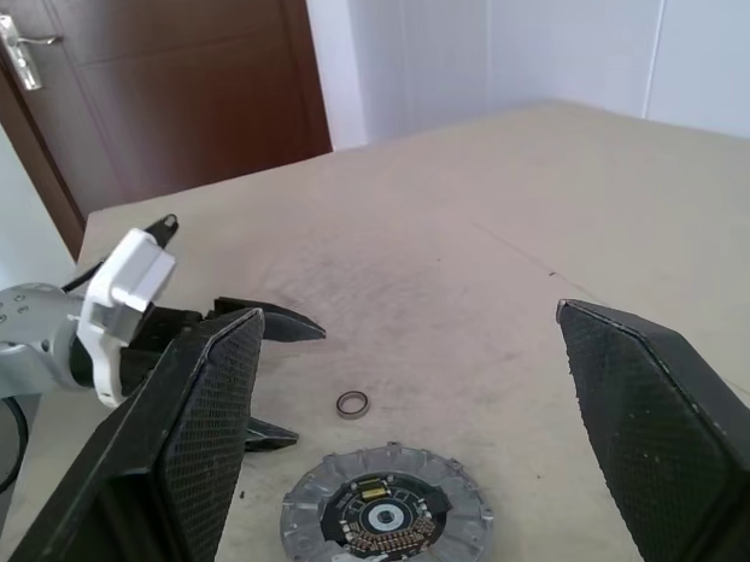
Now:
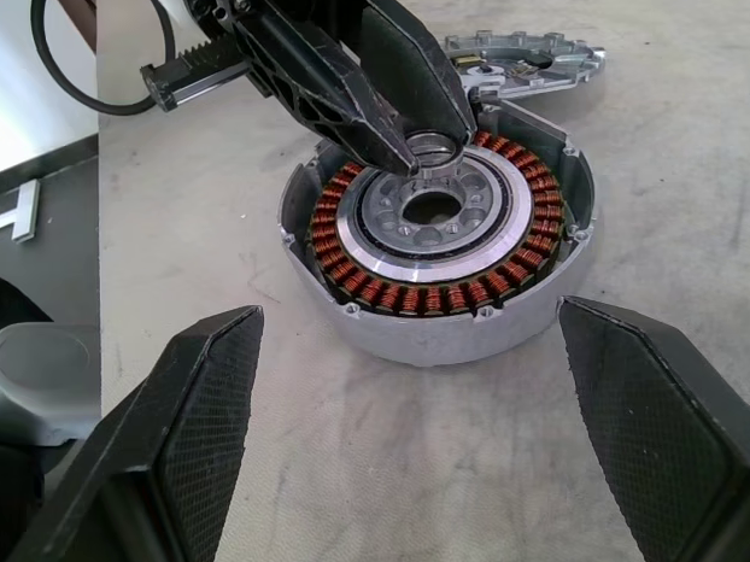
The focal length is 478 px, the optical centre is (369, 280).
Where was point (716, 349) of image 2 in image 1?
out of view
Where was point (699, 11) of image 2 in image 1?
hidden
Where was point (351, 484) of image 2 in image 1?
out of view
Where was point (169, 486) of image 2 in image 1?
on the gripper
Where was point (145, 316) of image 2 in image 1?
out of view
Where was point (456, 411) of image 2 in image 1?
out of view
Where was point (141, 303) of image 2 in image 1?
out of view
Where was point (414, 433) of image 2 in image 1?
out of view
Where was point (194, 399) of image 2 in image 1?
on the gripper
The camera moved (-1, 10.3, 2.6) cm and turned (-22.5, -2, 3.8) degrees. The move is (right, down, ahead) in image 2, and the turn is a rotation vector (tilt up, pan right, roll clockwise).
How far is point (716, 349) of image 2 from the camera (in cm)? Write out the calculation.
Same point in image 1: out of view, so can't triangulate
Estimated depth ≈ 12.7 cm
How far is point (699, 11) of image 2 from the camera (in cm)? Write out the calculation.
Same point in image 1: hidden, so can't triangulate
Estimated depth ≈ 20.9 cm
